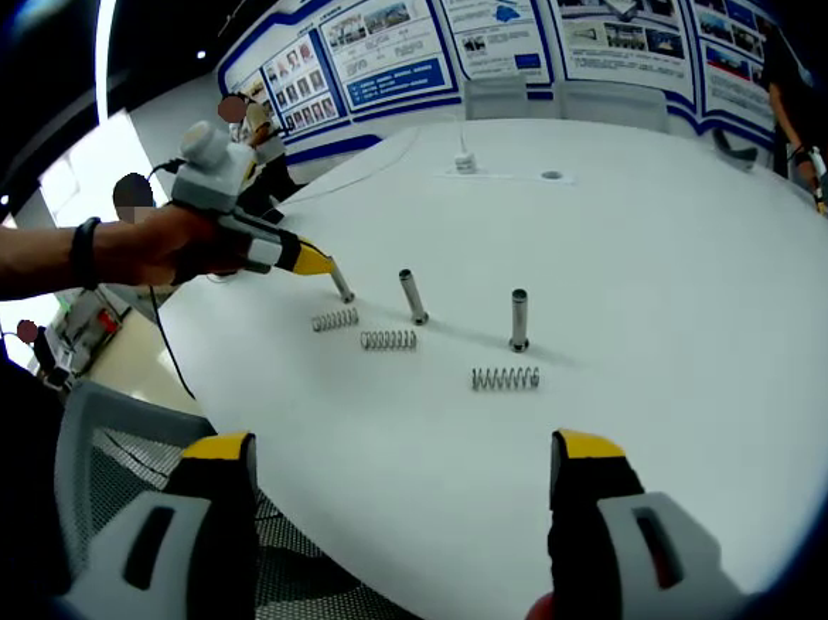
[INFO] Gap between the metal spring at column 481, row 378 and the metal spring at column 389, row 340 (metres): 0.062 m
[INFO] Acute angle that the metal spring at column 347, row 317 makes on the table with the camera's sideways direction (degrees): 4 deg
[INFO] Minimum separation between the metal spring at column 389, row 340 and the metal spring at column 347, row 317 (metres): 0.029 m
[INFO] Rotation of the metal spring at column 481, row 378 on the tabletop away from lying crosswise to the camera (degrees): 10 deg
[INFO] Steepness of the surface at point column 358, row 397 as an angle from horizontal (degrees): 0 deg
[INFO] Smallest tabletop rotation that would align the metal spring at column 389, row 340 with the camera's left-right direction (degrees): 9 deg
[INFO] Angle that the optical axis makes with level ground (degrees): 42 deg
